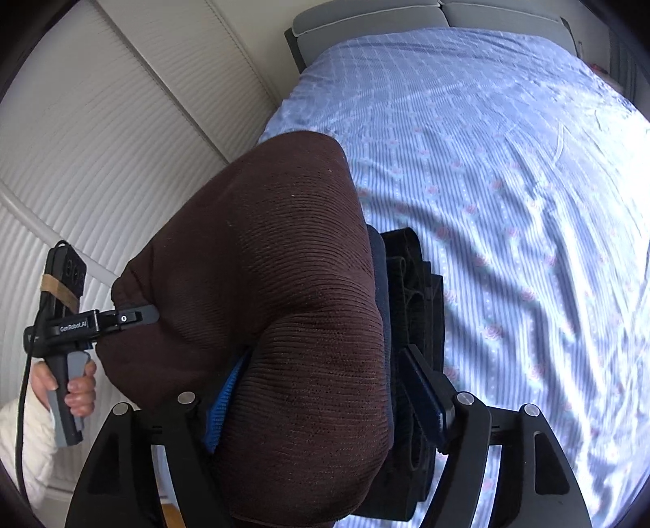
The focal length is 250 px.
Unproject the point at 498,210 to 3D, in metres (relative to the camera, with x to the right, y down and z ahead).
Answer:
(0.228, -0.093, 0.272)

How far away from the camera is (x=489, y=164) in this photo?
0.308 metres

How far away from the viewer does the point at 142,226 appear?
2.610ft

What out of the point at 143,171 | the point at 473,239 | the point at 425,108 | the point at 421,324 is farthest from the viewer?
the point at 143,171

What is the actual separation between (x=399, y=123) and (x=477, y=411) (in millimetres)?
526

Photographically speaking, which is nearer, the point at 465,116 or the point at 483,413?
the point at 483,413

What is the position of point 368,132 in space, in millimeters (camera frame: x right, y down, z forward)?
(81, -304, 450)

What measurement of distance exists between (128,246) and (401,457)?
3.449 feet

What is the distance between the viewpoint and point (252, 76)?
1.344 meters

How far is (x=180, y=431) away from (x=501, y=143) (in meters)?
0.520

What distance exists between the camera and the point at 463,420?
6.2 centimetres

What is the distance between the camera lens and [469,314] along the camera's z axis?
9.43 inches

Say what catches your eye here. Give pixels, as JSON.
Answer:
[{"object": "pants", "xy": [276, 293]}, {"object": "grey headboard", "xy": [406, 16]}]

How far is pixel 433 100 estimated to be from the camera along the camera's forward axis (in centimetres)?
43.8

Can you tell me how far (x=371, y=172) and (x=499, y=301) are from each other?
281 mm

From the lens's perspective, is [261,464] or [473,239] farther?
[473,239]

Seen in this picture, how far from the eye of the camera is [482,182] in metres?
0.298

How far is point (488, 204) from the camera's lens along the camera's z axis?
0.926 feet
